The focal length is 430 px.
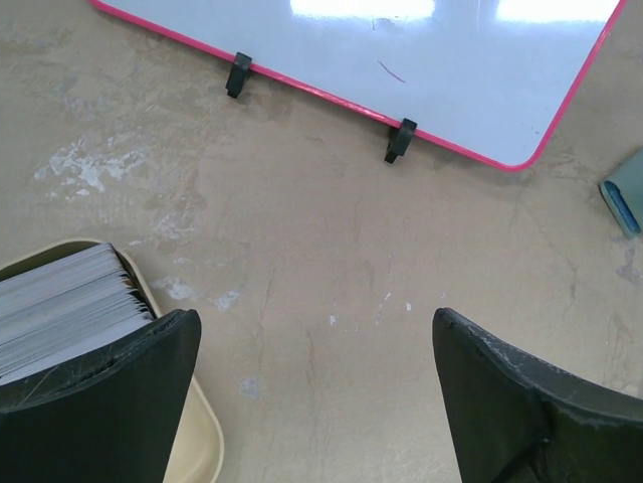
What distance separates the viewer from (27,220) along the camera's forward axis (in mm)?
319

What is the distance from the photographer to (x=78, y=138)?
34.2 centimetres

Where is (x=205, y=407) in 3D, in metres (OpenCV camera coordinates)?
(-0.084, 0.120, 0.313)

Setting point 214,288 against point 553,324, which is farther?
point 553,324

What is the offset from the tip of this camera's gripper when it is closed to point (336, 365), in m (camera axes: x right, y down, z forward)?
(0.014, 0.075, 0.202)

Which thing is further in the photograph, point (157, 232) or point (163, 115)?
point (163, 115)

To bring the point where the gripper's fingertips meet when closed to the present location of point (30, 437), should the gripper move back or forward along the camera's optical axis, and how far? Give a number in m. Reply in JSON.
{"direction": "back", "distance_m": 0.082}

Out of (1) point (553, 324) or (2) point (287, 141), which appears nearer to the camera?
(2) point (287, 141)

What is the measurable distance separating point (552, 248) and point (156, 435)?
42.9cm

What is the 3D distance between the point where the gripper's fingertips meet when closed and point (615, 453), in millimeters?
104

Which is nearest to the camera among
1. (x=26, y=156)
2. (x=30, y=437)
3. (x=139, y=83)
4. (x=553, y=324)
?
(x=30, y=437)

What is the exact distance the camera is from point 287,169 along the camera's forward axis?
38.0 centimetres

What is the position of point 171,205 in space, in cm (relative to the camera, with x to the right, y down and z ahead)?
(-11.9, -2.8, 34.7)

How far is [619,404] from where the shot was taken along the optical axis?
0.228 feet

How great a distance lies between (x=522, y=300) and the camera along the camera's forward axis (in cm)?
41.0

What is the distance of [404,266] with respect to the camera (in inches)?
15.23

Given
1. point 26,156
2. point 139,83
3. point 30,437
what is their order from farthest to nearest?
point 139,83 > point 26,156 > point 30,437

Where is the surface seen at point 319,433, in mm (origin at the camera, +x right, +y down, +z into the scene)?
(-1, 149, 335)

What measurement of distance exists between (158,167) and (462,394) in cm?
31.0

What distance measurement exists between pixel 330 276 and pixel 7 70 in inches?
11.75

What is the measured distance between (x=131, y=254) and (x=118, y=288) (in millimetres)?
65

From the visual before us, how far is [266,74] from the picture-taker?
1.211ft

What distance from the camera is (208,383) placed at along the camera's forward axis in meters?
0.323

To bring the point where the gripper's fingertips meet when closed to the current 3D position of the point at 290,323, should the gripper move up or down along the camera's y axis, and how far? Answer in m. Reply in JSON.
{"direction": "down", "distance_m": 0.040}

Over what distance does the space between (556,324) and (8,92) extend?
0.515m

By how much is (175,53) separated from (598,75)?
488mm

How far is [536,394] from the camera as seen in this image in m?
0.075
